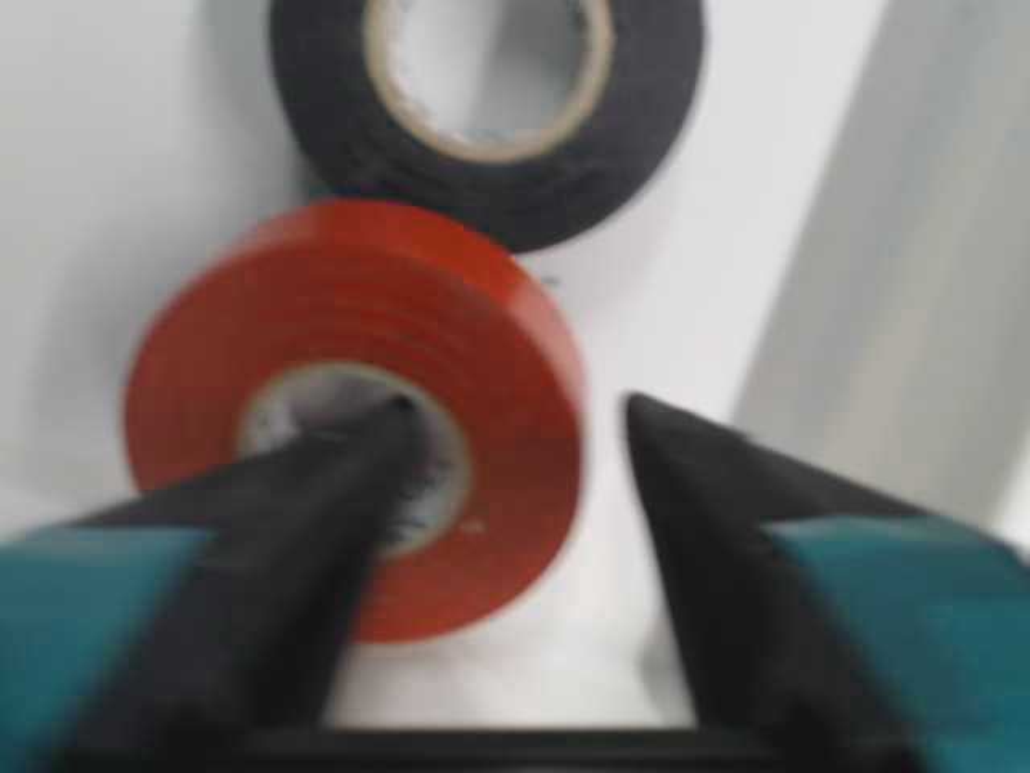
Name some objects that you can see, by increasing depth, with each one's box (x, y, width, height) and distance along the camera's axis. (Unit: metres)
1. red electrical tape roll: [124, 201, 459, 440], 0.142 m
2. black electrical tape roll: [270, 0, 433, 251], 0.159 m

